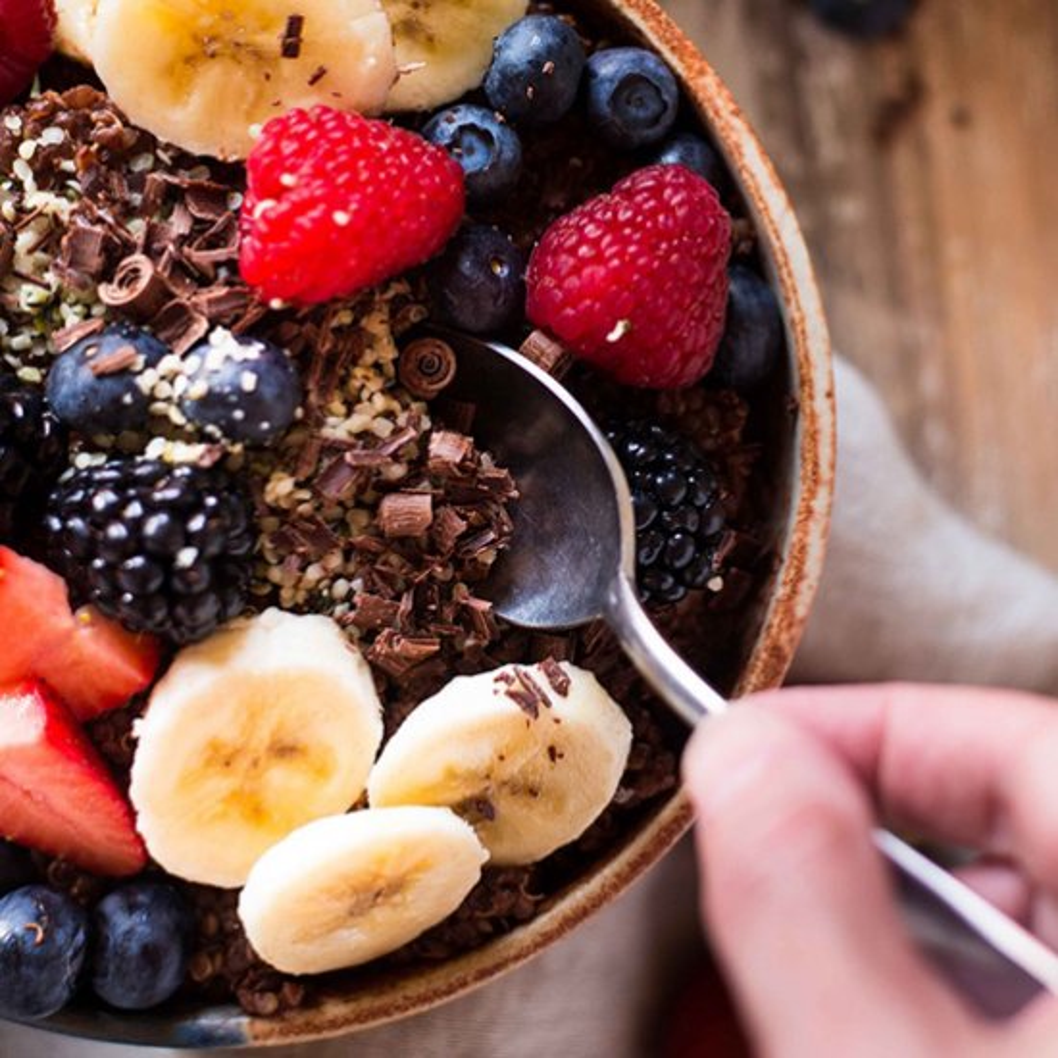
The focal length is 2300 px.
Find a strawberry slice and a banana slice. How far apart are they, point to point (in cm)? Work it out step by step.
Strawberry slice: pixel (99, 664), depth ≈ 26.3 cm
Banana slice: pixel (252, 743), depth ≈ 26.7 cm
Offset in the image plane ≈ 1.9 cm
Depth offset = 26.7 - 26.3 = 0.4 cm
Straight-line distance = √(offset in the image plane² + depth offset²) = √(1.9² + 0.4²) = 1.9 cm
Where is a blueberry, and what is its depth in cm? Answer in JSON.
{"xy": [141, 945], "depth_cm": 26.5}
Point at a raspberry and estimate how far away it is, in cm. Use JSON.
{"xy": [343, 204], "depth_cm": 25.4}
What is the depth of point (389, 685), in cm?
27.3
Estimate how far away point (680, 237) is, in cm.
26.2
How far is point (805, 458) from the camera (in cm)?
27.6
